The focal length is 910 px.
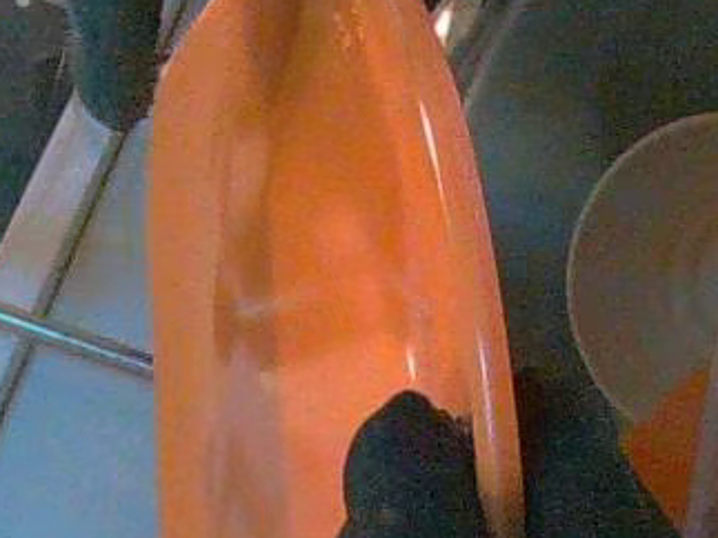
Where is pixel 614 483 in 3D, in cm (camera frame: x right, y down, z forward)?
(2.1, 1.8, 7.2)

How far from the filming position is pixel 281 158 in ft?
0.66

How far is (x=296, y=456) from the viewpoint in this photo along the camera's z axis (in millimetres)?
203

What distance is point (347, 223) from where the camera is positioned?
0.18 m

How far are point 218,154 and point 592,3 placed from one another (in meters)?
0.35

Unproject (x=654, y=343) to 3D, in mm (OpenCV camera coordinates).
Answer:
(162, 41, 482)

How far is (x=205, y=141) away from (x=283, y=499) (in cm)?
8.8

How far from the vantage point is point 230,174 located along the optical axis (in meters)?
0.22

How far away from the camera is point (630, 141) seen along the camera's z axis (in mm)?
562

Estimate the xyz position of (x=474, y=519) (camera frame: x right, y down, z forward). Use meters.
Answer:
(0.010, 0.021, 0.073)

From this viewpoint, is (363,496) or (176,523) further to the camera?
(176,523)

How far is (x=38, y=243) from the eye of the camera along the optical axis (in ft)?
1.94

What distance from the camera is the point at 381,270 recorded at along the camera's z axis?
170mm

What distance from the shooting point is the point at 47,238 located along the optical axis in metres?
0.59

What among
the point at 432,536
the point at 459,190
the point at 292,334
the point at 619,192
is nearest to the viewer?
the point at 432,536

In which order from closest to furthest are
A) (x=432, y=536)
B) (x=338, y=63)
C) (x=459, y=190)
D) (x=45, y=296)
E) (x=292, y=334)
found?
(x=432, y=536)
(x=459, y=190)
(x=338, y=63)
(x=292, y=334)
(x=45, y=296)

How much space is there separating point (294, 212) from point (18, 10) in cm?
56.8

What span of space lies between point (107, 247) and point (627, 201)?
34.8 cm

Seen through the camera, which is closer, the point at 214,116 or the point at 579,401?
the point at 579,401

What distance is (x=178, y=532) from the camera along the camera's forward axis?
254 millimetres

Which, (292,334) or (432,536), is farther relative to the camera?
(292,334)

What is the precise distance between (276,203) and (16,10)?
559mm
